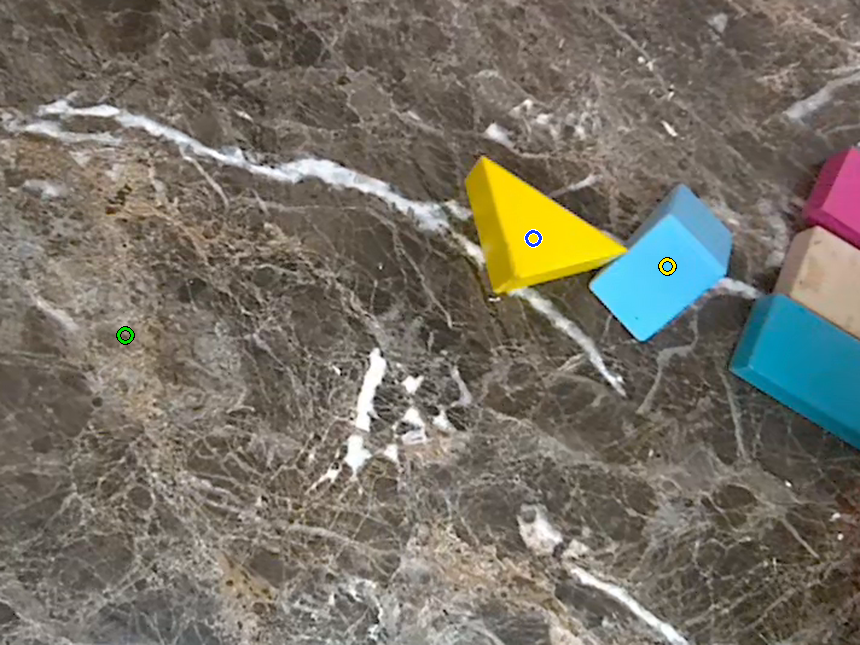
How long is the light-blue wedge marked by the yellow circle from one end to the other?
0.05 metres or so.
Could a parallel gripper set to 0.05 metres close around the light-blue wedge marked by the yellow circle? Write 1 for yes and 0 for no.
1
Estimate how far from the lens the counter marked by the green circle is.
0.28 metres from the camera.
